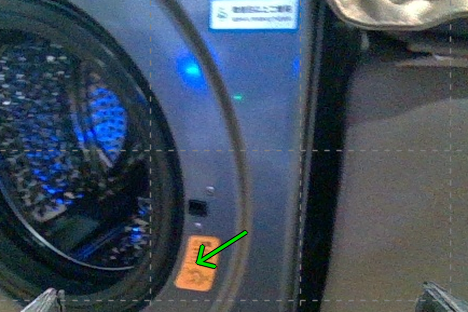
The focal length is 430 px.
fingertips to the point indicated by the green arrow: 0.308 m
